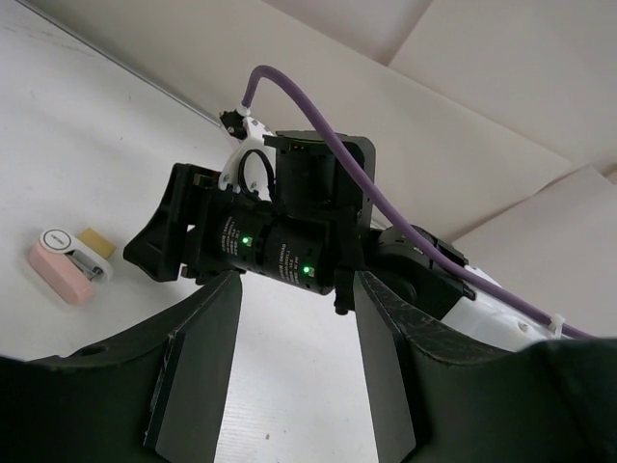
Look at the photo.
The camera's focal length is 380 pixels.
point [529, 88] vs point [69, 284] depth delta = 39.3 cm
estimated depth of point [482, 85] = 69.1 cm
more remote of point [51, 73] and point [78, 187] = point [51, 73]
